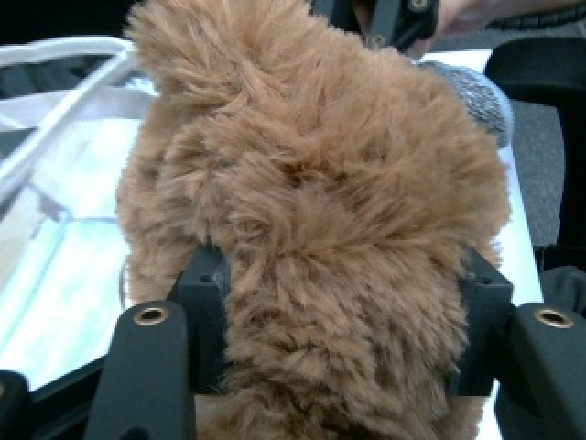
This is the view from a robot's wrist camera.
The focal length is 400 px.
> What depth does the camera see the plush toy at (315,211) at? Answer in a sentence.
In camera coordinates, the plush toy at (315,211) has a depth of 8.3 cm.
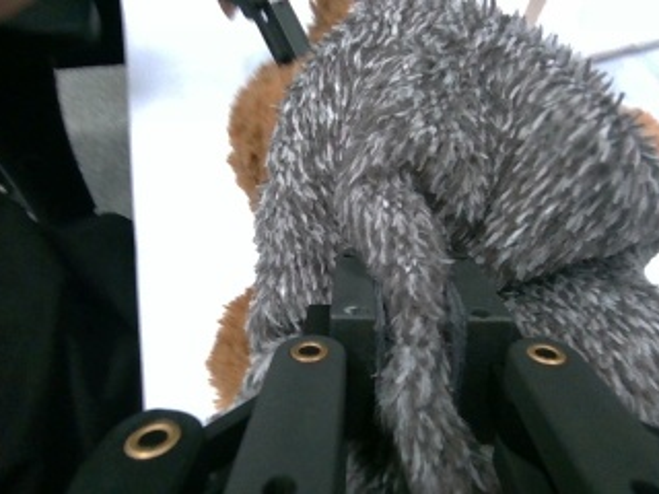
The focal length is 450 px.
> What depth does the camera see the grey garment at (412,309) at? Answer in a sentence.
In camera coordinates, the grey garment at (412,309) has a depth of 8.0 cm.
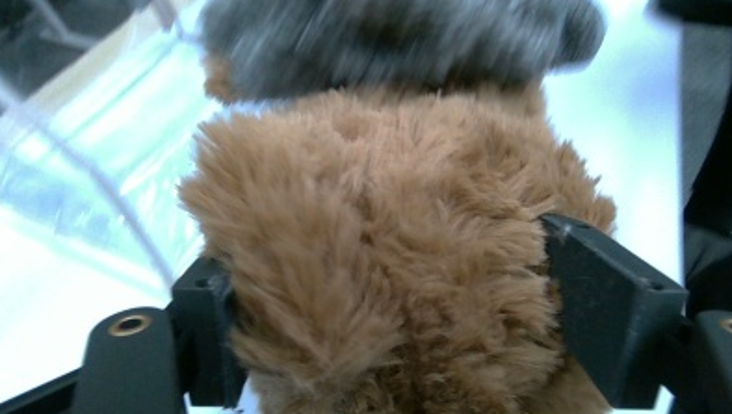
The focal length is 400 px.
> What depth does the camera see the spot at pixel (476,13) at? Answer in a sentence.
In camera coordinates, the spot at pixel (476,13) has a depth of 14.5 cm.
